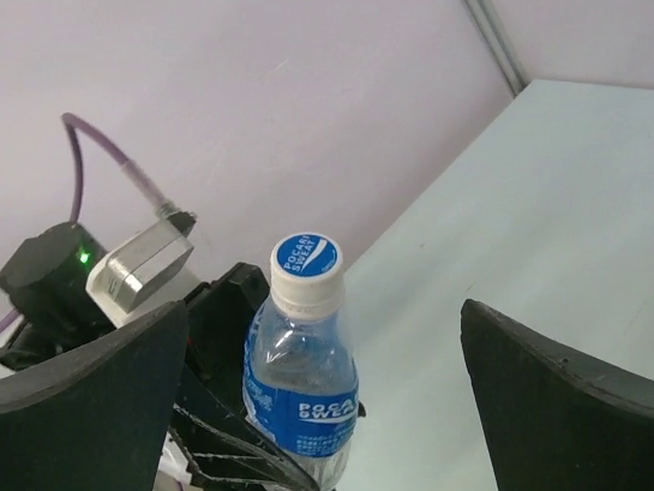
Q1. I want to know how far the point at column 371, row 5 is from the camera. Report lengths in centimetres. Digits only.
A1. 76.8

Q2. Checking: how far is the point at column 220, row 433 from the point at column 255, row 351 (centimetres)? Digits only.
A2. 7.9

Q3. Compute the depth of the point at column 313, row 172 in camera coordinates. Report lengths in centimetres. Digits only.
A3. 84.1

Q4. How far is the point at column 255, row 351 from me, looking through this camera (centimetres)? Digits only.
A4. 22.0

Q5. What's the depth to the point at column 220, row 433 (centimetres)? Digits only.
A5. 26.5

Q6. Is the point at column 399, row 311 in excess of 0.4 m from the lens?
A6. yes

